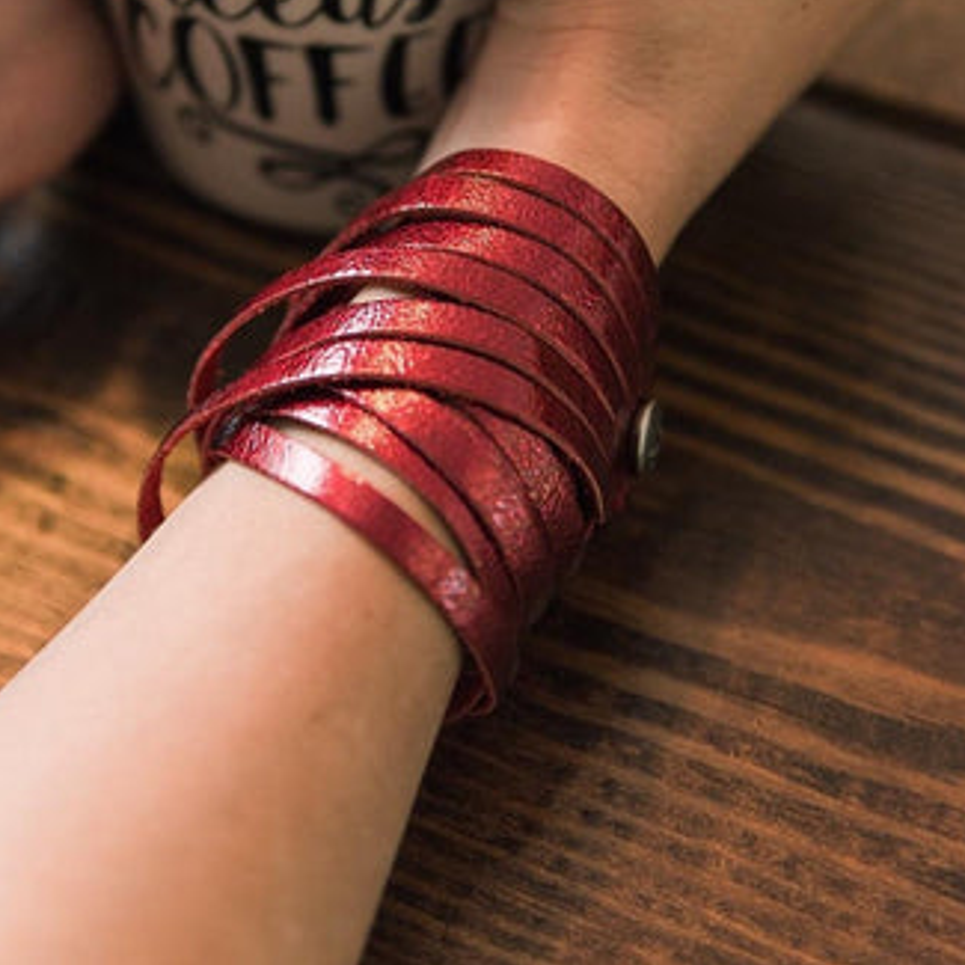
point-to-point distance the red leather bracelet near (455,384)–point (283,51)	69 mm.
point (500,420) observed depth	308 mm.
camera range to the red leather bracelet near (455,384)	306 mm.
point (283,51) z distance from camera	349 mm.
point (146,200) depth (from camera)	398 mm.
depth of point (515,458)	306 mm.
